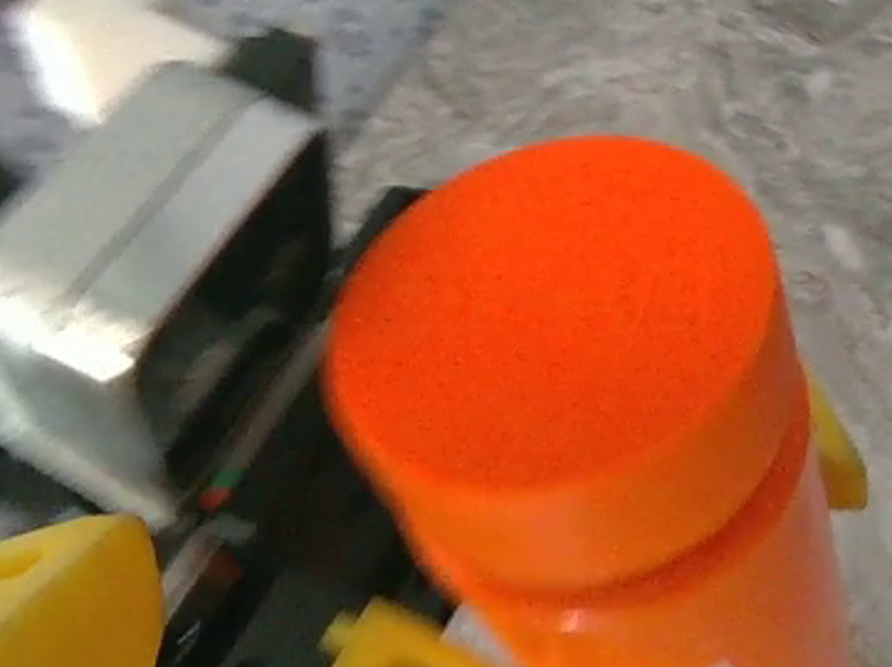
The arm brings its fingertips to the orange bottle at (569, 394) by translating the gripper 0.000 meters to the right, 0.015 meters up and 0.006 meters forward.
